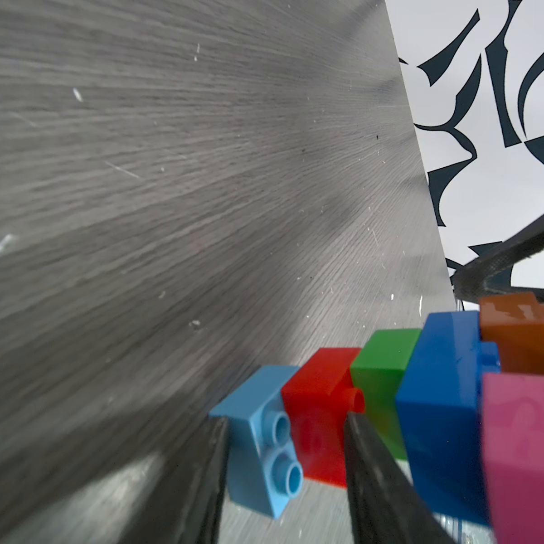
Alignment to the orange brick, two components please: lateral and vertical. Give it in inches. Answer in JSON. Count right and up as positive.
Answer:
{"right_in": 3, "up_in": 1}
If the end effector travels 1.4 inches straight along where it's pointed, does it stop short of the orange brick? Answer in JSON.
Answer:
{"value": false}
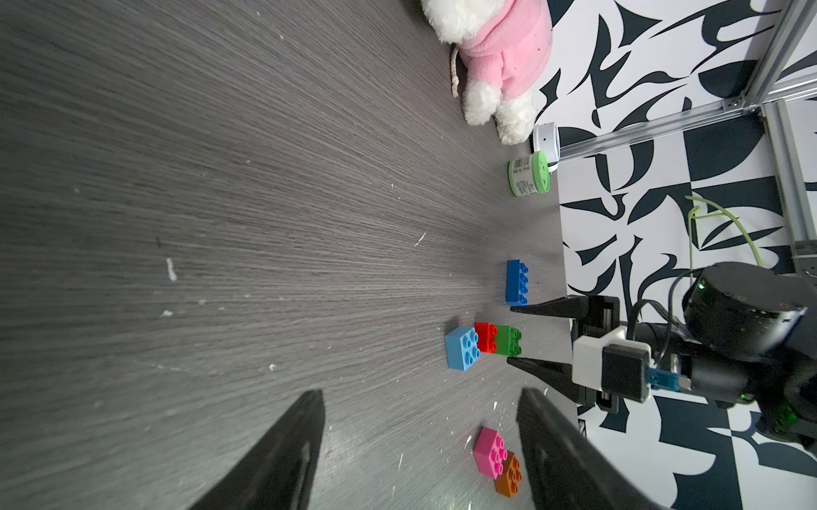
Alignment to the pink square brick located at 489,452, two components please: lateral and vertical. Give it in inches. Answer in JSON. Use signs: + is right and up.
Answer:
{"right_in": 3, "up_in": -9}
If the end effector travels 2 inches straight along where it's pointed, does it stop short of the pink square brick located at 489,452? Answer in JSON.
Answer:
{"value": true}
